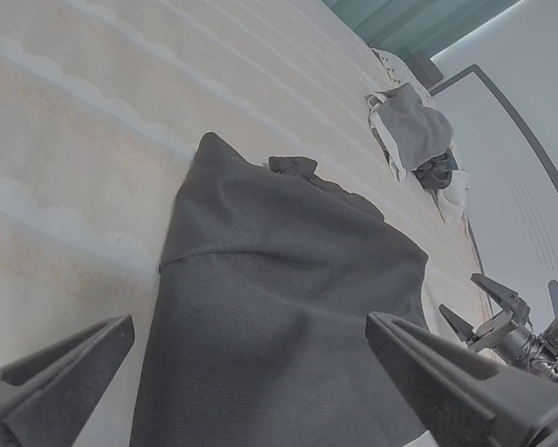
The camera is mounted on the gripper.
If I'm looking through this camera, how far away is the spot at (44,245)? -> Approx. 8.2cm
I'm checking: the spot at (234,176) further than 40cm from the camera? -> Nope
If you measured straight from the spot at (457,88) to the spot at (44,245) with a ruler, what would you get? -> Approx. 173.5cm
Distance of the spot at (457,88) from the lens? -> Approx. 118.4cm
